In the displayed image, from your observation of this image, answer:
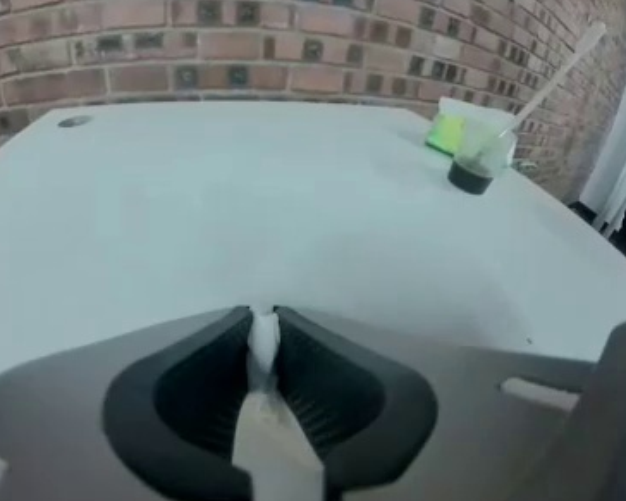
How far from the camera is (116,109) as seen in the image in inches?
12.30

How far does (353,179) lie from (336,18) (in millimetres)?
392

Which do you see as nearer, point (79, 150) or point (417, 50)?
point (79, 150)

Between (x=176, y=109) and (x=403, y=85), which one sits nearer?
(x=176, y=109)

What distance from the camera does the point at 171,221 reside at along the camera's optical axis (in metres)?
0.163

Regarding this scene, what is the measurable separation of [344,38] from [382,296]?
1.686 ft

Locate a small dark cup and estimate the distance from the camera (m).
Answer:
(472,169), 0.275 m

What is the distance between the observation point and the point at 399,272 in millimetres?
179

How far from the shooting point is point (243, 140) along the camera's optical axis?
0.933 ft

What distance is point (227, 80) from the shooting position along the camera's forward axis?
15.44 inches

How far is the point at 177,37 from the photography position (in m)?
0.300

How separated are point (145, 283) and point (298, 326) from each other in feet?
0.314

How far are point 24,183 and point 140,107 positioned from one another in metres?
0.261

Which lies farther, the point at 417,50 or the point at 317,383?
the point at 417,50

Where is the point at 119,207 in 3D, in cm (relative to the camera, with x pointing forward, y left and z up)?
(16.0, 14.4, 2.6)

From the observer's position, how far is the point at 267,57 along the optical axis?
38.9cm

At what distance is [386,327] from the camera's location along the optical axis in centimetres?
15.7

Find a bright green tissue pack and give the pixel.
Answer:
(460,129)

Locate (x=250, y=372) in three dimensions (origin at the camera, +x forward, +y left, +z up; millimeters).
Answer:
(109, 25, -53)
